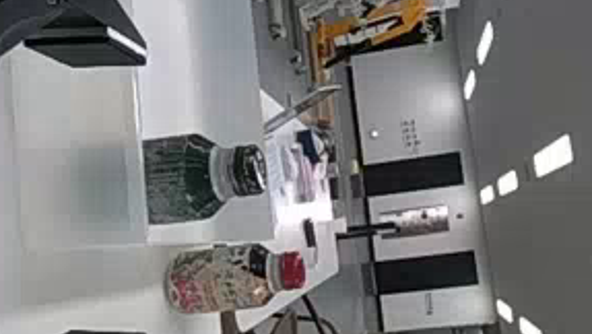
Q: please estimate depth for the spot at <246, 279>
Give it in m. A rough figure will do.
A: 0.43 m
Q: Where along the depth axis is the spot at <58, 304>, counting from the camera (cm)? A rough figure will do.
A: 33 cm
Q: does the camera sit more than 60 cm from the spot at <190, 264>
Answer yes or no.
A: no
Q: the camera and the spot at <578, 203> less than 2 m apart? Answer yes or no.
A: no
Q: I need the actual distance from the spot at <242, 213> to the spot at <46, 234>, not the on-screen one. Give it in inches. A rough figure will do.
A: 10 in
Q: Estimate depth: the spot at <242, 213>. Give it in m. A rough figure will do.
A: 0.55 m
